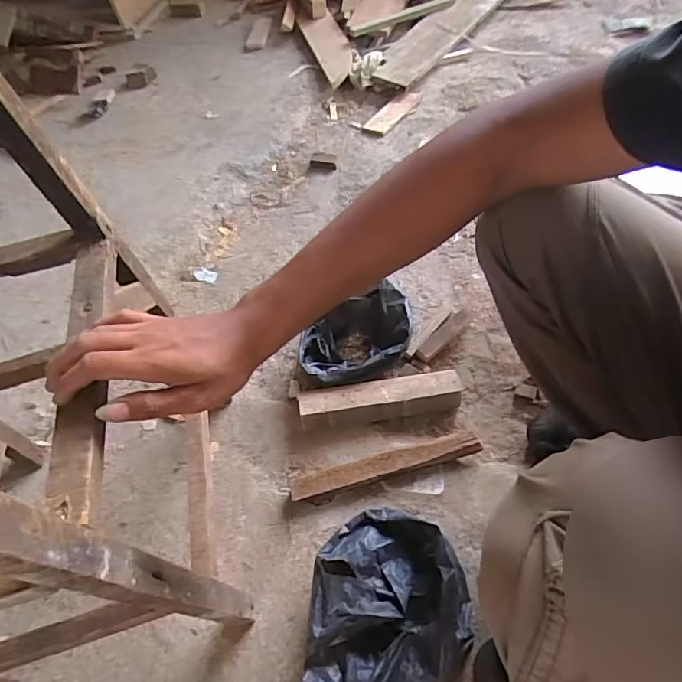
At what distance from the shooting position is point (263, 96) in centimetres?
126.7

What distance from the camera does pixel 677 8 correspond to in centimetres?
131.6

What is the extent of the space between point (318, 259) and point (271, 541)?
42.7 centimetres

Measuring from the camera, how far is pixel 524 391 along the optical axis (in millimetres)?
749

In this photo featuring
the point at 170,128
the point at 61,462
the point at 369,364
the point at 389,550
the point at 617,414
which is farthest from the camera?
the point at 170,128

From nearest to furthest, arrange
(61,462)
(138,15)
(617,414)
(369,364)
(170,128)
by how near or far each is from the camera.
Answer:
(61,462) < (617,414) < (369,364) < (170,128) < (138,15)

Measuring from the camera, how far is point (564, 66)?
1.234 metres

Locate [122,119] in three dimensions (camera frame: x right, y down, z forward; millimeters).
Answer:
(-569, -579, 1300)

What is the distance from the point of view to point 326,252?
1.309 feet

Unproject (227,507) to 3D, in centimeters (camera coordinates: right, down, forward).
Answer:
(-15.6, 22.9, 70.0)

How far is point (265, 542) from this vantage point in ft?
2.180

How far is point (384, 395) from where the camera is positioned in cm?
72.2

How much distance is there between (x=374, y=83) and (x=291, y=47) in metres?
0.321

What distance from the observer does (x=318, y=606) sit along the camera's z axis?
55.2 cm

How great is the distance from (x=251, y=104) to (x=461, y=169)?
3.426 ft

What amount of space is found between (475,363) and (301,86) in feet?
2.986

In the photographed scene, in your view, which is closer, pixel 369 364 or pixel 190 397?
pixel 190 397

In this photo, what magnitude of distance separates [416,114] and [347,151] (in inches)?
7.99

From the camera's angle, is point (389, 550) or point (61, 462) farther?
point (389, 550)

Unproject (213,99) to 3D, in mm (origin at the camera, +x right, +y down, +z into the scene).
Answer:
(-328, -627, 1285)

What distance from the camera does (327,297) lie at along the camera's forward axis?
40.8cm

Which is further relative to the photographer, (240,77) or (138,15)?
(138,15)

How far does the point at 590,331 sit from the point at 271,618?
0.492 m
